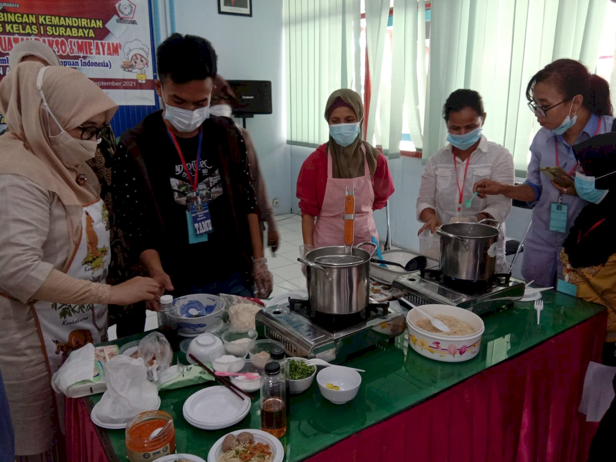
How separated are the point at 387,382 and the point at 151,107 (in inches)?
160

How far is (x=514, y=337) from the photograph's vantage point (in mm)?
1468

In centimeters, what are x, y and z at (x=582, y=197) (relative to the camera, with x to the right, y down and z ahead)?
(107, -13, 176)

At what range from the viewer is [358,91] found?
4.73 meters

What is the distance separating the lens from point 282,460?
94cm

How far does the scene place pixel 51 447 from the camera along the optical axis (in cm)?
145

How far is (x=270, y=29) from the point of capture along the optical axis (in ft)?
19.1

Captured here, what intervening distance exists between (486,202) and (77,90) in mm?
1920

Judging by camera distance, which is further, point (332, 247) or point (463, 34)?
point (463, 34)

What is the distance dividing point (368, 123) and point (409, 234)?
1.19 metres

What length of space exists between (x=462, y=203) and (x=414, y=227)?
2.11 m

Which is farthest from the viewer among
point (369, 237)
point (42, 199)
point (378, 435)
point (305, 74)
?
point (305, 74)

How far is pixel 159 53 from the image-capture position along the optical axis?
1.63 metres

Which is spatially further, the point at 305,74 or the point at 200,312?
the point at 305,74

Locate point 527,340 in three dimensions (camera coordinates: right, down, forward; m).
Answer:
(0.71, 0.35, 1.45)

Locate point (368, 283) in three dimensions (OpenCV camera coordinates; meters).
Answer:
(0.18, 0.16, 1.34)

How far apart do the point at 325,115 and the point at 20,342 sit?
1714 millimetres

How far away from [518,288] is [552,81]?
3.20 ft

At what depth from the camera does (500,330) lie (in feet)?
4.98

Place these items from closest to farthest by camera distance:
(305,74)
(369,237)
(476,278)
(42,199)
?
(42,199) < (476,278) < (369,237) < (305,74)

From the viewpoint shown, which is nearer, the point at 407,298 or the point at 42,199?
the point at 42,199

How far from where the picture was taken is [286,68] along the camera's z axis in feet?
19.9

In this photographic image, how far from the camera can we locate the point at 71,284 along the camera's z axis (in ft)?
4.24
